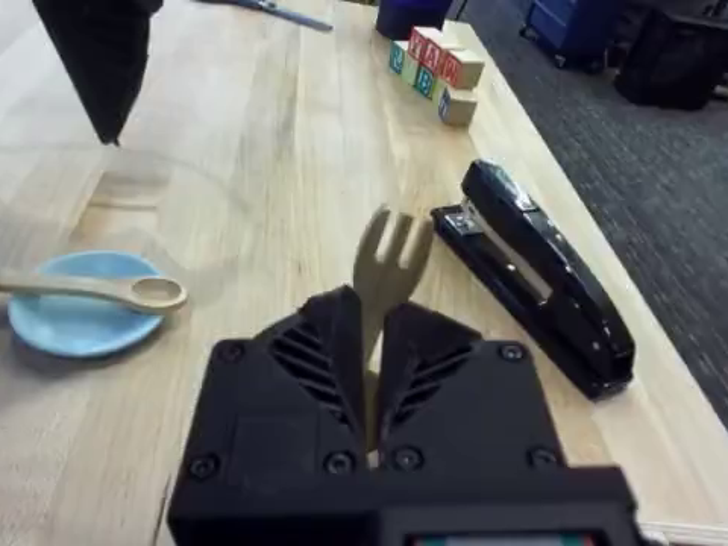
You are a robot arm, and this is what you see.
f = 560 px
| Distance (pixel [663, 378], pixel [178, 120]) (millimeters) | 428 |
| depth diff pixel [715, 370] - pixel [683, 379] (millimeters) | 1320 |
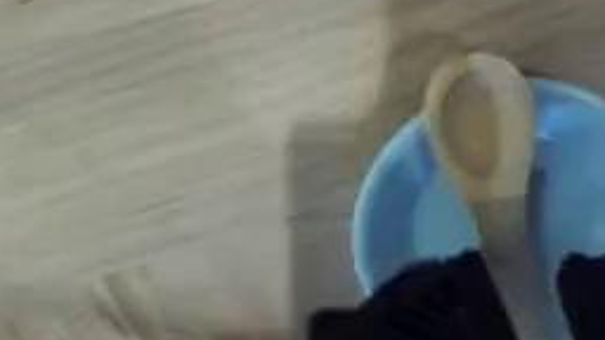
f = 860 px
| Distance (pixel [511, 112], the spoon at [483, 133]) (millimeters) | 8 |
